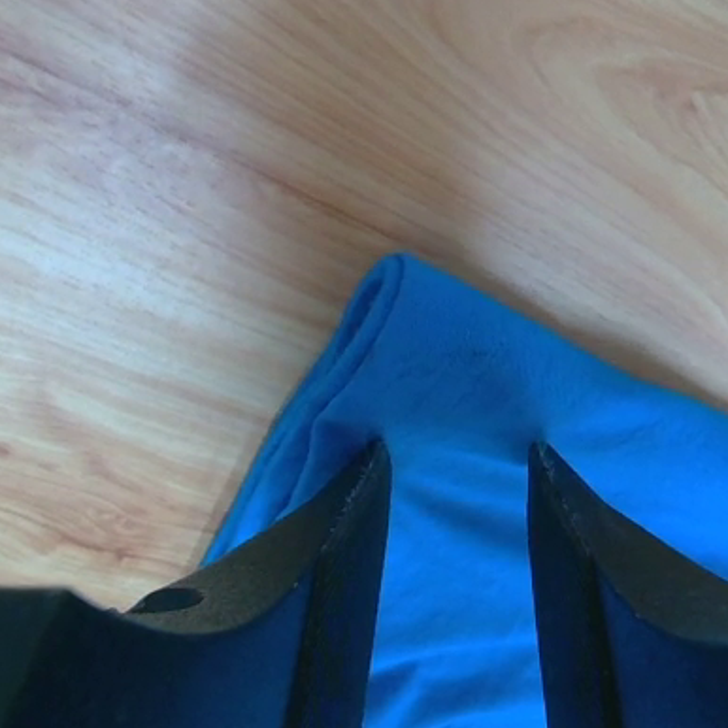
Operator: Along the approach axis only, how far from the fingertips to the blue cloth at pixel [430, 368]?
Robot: Approximately 8 mm.
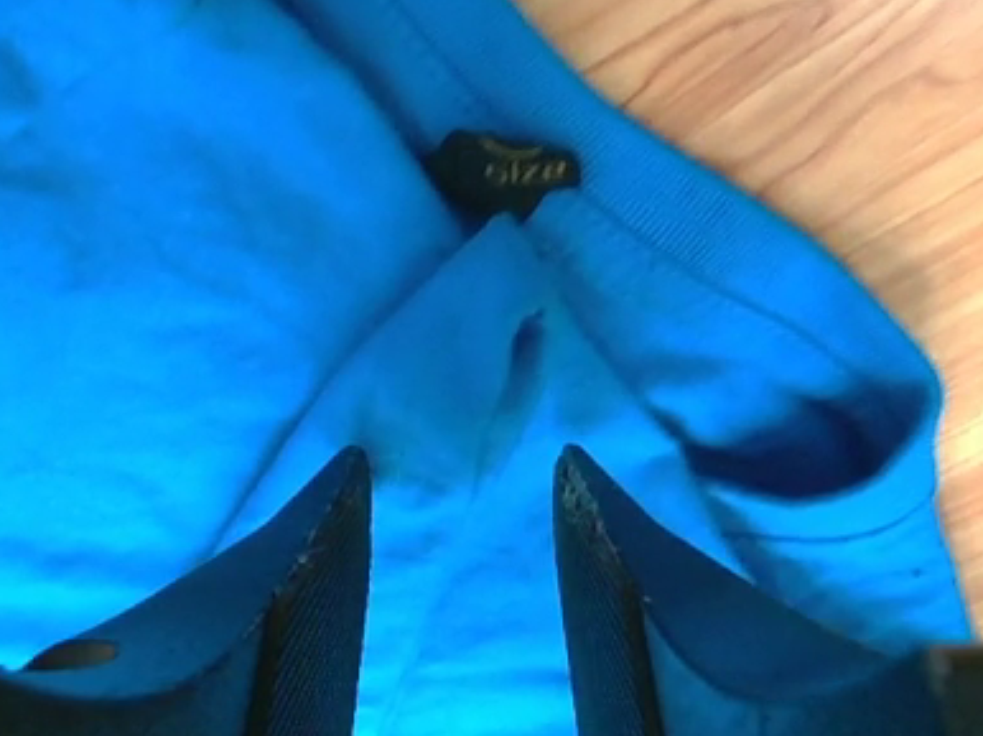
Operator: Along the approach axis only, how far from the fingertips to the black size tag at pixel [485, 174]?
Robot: Approximately 22 mm.
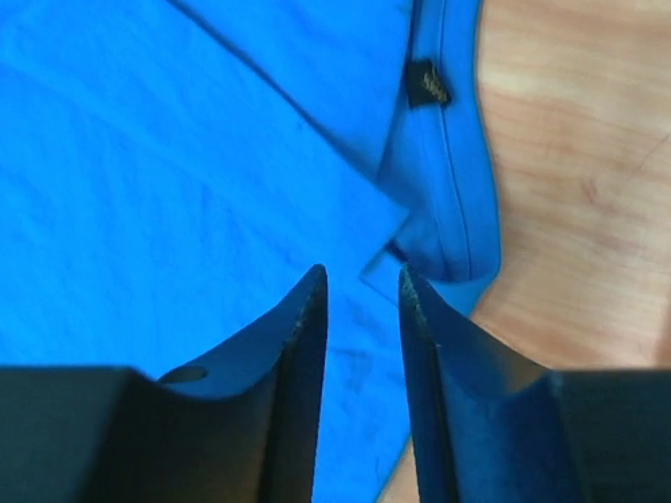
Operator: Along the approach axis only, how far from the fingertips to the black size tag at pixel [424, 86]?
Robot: Approximately 72 mm.
